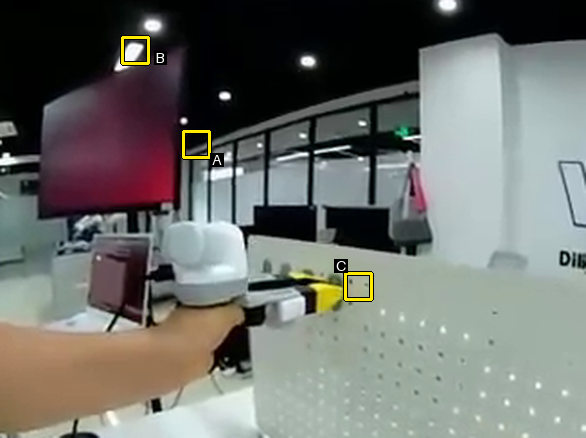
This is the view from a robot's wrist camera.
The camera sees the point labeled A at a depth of 21 feet.
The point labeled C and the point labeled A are 21 feet apart.
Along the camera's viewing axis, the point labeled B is 9 feet out.
